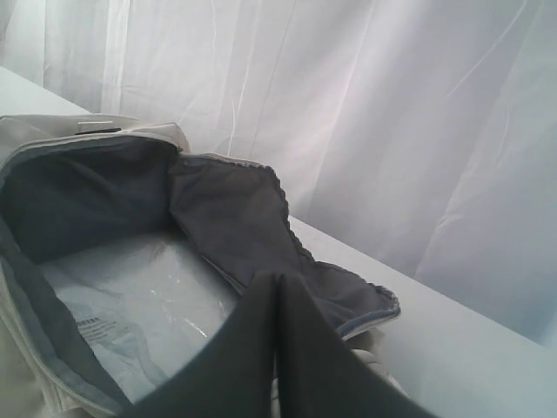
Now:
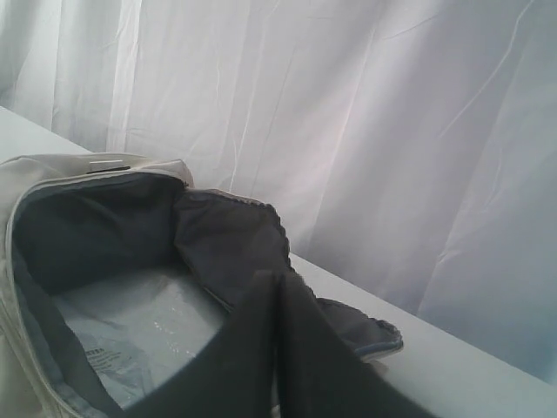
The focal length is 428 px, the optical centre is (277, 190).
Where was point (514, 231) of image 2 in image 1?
[518, 196]
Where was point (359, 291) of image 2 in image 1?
[358, 254]
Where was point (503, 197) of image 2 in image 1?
[509, 161]
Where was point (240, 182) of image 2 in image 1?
[239, 143]
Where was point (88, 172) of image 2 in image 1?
[76, 133]
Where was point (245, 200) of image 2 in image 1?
[243, 163]
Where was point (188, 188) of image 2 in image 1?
[182, 153]
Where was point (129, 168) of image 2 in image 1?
[119, 130]
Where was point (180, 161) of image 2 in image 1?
[174, 124]
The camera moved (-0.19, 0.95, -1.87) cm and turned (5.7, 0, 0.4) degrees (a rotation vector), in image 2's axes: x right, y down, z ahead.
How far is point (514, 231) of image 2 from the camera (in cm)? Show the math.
Match in image 1: (518, 196)
Lens distortion: small
With the camera's turn undone = (518, 196) rotated by (-5.7, 0, -0.4) degrees = (520, 237)
Shift in x = 520 - 514 = 6 px, too small to triangulate
Estimated depth: about 71.6 cm
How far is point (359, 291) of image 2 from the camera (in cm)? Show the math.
Match in image 1: (358, 254)
Lens distortion: small
With the camera's turn undone = (358, 254) rotated by (-5.7, 0, -0.4) degrees = (360, 298)
Shift in y = 298 - 291 = 7 px, too small to triangulate
Estimated depth: about 77.9 cm
